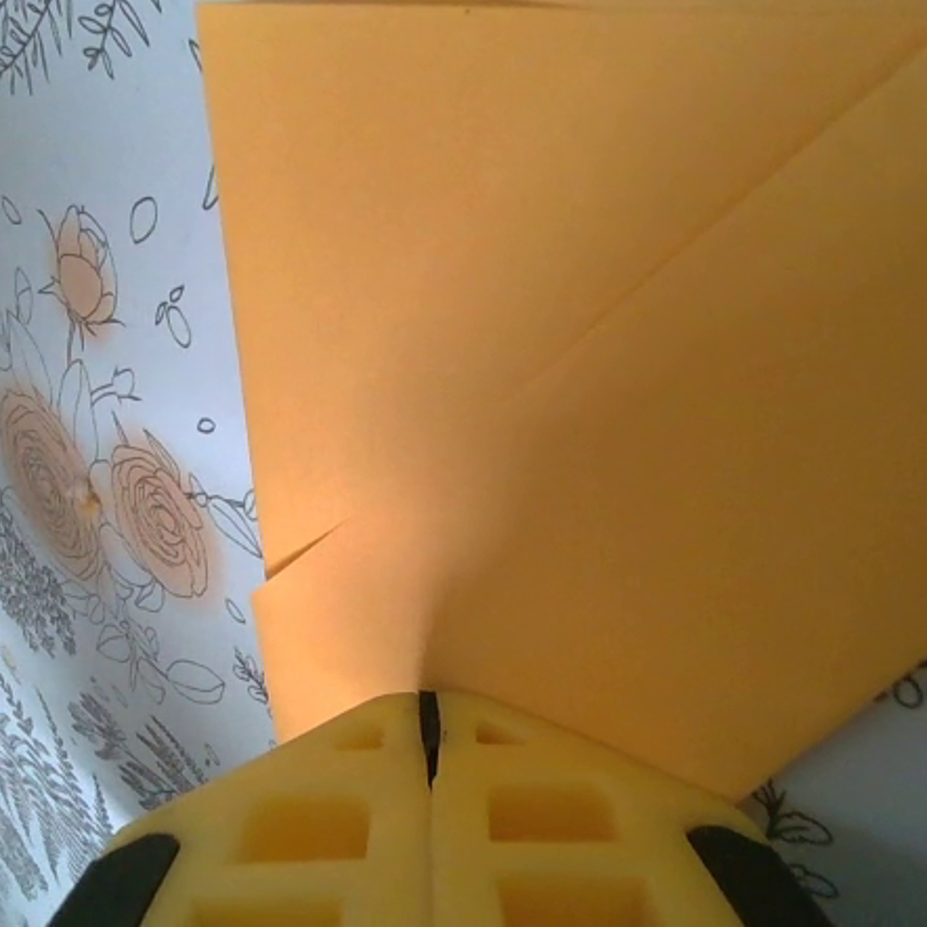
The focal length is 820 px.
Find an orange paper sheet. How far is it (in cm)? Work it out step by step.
Pixel: (663, 330)
Edges: (646, 10), (719, 791)
Apparent size = sqrt((719 - 646)**2 + (791 - 10)**2) = 784 px
Physical size ~ 6.1 cm
Depth = focal length * physical size / apparent size = 820 * 6.1 / 784 = 6.4 cm
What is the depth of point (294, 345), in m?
0.088
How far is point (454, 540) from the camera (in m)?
0.081
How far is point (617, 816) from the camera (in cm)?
6.7
